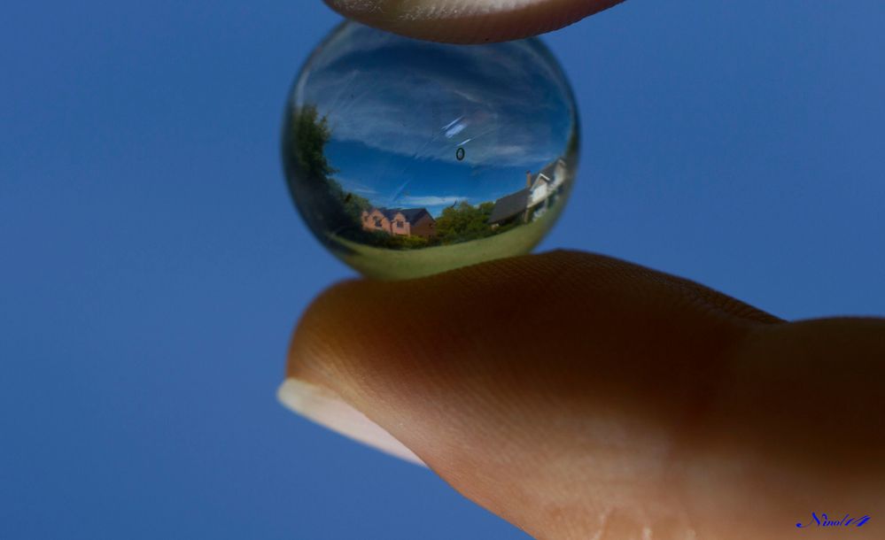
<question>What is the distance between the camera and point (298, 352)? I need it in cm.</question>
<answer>9</answer>
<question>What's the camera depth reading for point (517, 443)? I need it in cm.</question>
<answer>8</answer>
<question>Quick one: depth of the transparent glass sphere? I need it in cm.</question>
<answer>8</answer>
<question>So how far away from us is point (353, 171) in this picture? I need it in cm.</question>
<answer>8</answer>
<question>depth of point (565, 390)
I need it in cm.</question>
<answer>8</answer>
